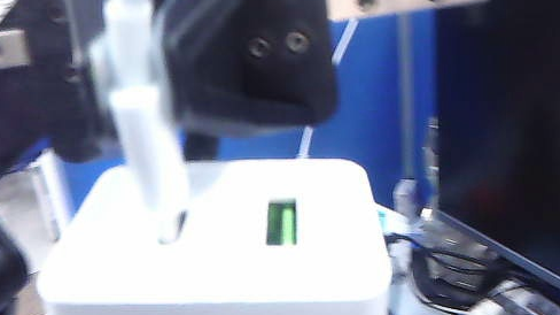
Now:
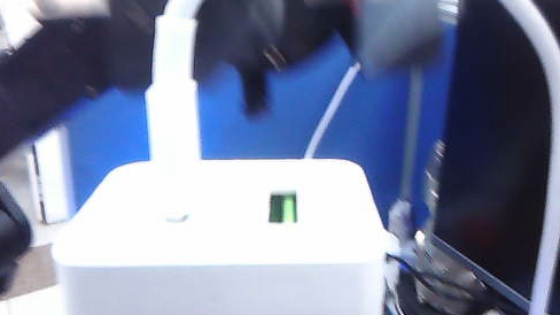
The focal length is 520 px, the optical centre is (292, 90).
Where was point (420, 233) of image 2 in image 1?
[426, 210]
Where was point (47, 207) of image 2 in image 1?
[57, 227]
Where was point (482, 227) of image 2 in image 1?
[486, 197]
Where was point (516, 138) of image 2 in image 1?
[510, 103]
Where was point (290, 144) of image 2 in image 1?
[286, 136]
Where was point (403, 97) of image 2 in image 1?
[395, 75]
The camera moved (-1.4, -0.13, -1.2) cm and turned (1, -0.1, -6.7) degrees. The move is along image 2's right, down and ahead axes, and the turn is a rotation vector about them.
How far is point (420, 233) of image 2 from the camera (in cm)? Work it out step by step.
Match in image 1: (426, 210)
Lens distortion: small
With the camera's turn undone = (426, 210) rotated by (-1, 0.1, 6.7) degrees = (412, 235)
Shift in x = 412 − 420 = -8 px, too small to triangulate
Estimated depth ≈ 83.3 cm
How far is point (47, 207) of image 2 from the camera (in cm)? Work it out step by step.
Match in image 1: (57, 227)
Lens distortion: small
With the camera's turn undone = (57, 227) rotated by (-1, 0.1, 6.7) degrees = (42, 208)
Shift in x = 42 − 47 = -5 px, too small to triangulate
Estimated depth ≈ 237.9 cm
